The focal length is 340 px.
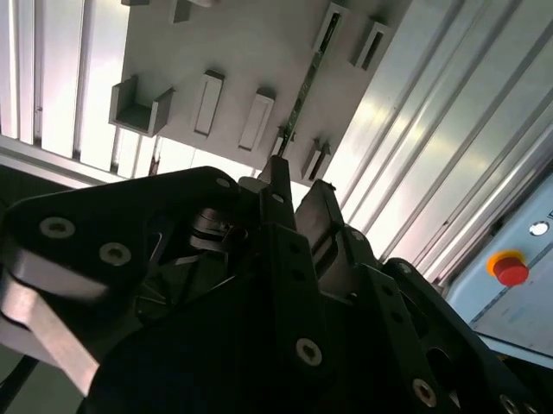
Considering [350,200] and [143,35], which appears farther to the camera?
[350,200]

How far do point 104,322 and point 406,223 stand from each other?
359mm

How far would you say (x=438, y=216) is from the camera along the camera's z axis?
1.219 feet

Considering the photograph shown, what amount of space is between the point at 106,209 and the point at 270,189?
5.6 centimetres

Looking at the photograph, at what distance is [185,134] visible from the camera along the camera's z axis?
327 millimetres

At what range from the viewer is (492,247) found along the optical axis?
35.0cm

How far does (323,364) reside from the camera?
0.064 metres

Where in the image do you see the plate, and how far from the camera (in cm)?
(234, 52), 28.6 cm

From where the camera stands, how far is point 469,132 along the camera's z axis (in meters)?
0.320

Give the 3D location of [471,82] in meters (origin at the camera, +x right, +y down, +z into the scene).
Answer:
(0.172, -0.107, 0.297)

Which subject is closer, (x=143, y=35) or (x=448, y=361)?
(x=448, y=361)

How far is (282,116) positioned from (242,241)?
0.219 m

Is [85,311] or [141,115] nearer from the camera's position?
[85,311]

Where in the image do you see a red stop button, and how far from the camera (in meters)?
(511, 269), 0.337 meters

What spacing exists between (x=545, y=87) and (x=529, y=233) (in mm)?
138

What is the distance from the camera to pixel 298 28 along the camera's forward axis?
0.275 meters

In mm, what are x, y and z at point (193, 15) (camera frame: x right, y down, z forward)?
(-66, -152, 274)

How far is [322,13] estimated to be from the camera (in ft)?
0.883

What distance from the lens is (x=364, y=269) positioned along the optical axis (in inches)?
3.99
